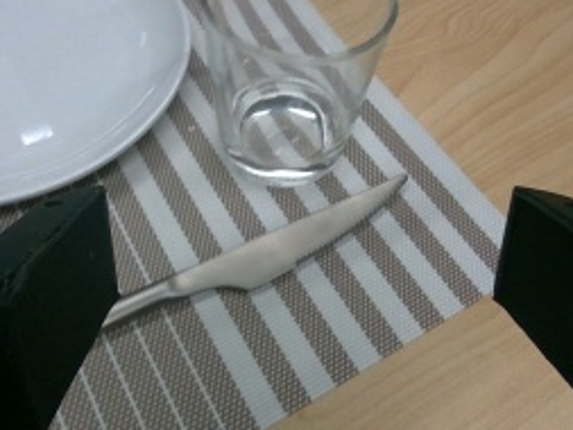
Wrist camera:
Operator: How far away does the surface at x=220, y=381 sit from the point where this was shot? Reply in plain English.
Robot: It's 7.6 in away.
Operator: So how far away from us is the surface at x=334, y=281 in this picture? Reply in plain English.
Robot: 8.6 in or so.
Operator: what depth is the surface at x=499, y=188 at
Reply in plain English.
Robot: I'd estimate 9.9 in.
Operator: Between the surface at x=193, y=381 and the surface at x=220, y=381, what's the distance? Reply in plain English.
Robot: Approximately 0.4 in.
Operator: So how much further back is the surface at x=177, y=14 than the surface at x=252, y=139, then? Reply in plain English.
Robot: Roughly 2.5 in.
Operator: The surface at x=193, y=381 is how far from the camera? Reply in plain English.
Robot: I'd say 7.6 in.
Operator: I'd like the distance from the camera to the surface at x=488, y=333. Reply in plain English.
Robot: Depth: 8.4 in.
